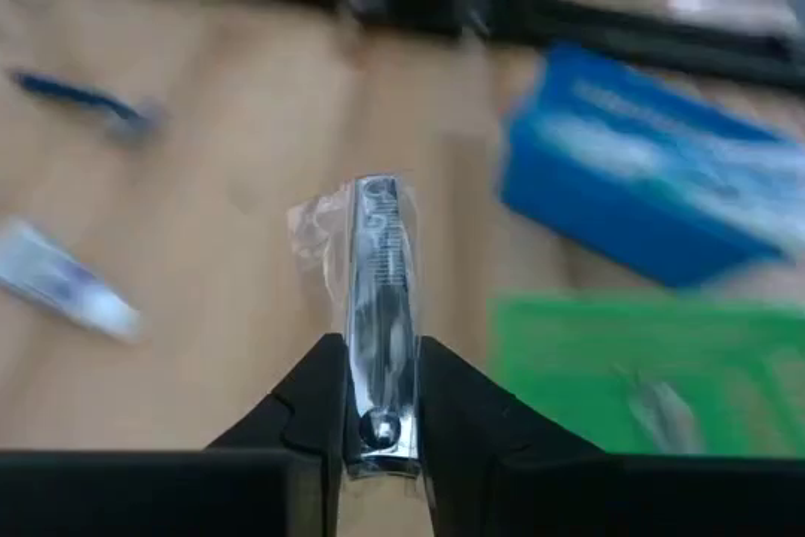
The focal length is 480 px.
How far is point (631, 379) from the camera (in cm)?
24.1
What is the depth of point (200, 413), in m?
0.220
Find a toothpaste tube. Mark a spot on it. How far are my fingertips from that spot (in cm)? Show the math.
Where the fingertips would meet: pixel (385, 353), depth ≈ 10.9 cm
Toothpaste tube: pixel (20, 260), depth ≈ 25.1 cm
Forward = object depth − fingertip depth = 25.1 − 10.9 = 14.2 cm
Right of the fingertips ≈ -17.7 cm
Down from the fingertips ≈ -2.4 cm
Straight-line distance = √(forward² + right² + down²) = √(14.2² + (-17.7)² + (-2.4)²) = 22.8 cm
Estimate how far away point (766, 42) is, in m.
0.431
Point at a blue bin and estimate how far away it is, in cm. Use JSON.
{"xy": [659, 236], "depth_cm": 26.0}
